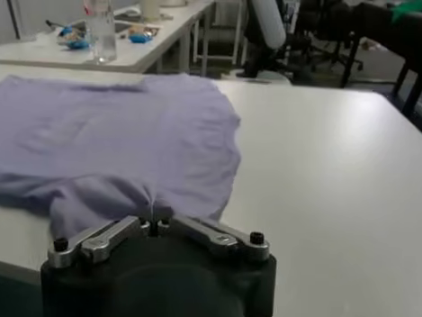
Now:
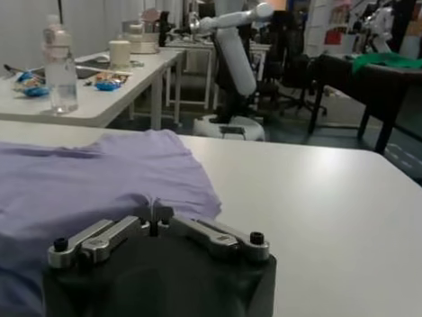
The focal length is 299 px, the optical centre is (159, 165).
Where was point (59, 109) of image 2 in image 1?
[101, 59]
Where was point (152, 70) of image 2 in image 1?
[181, 23]
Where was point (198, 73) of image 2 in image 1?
[227, 26]
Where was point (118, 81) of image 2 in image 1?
[149, 34]
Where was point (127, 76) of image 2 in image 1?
[157, 29]
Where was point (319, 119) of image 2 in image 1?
[353, 74]
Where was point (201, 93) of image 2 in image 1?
[229, 47]
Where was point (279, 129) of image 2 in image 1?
[308, 84]
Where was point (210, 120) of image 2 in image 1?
[236, 74]
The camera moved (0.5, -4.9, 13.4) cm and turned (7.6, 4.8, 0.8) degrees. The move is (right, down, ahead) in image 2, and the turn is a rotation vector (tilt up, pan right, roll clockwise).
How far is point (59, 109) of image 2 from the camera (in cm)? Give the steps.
Same point in image 1: (101, 59)
Lens distortion: small
Corrected for the turn = (101, 59) rotated by (-7.6, -4.8, -0.8) degrees = (76, 101)
Shift in x = 76 - 59 = 17 px
Pixels from centre = 76 - 159 = -83 px
Depth = (focal length · move right - pixels from centre · move ahead) / shift = (299 · 0.5 - (-83) · 13.4) / 17 = (149.5 - (-1112.2)) / 17 = 1261.7 / 17 = 74.2 cm
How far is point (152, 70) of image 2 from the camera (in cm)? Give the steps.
Same point in image 1: (181, 23)
Lens distortion: small
Corrected for the turn = (181, 23) rotated by (-7.6, -4.8, -0.8) degrees = (154, 69)
Shift in x = 154 - 152 = 2 px, too small to triangulate
Depth ≈ 143.4 cm
